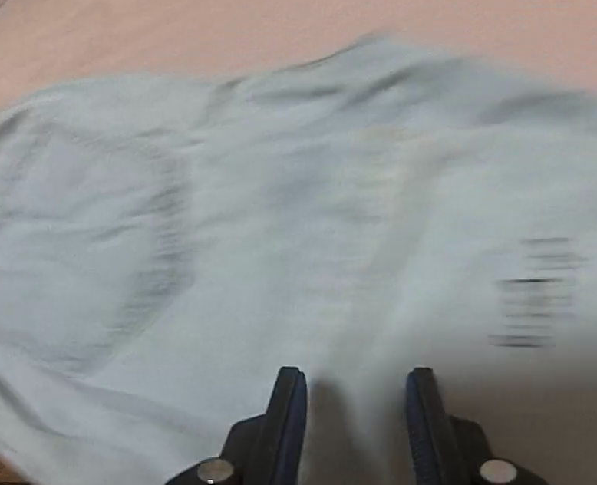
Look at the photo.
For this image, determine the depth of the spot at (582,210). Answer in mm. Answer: 124 mm
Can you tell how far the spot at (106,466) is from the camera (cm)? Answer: 14.3 cm
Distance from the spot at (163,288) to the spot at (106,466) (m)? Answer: 0.068 m
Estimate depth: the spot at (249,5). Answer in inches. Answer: 10.0 in
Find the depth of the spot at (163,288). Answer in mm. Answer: 163 mm
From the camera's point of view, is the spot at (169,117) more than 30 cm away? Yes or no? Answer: No
